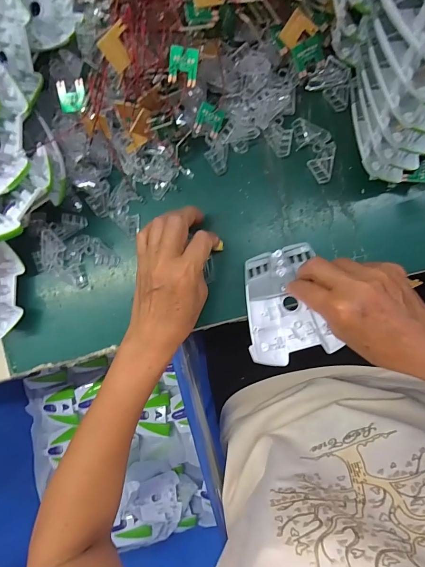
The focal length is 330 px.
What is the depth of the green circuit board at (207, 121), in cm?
32.3
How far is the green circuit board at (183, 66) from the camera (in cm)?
27.8
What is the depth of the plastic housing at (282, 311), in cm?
33.2
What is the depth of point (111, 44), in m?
0.26
